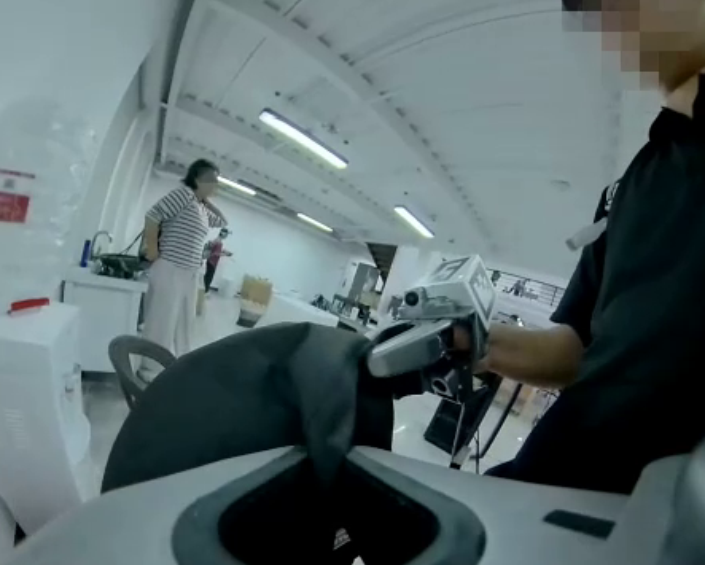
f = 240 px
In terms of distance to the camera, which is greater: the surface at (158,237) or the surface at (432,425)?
surface at (432,425)

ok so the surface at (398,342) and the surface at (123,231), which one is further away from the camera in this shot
surface at (123,231)

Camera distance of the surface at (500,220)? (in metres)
3.61

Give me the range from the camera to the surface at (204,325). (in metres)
3.01

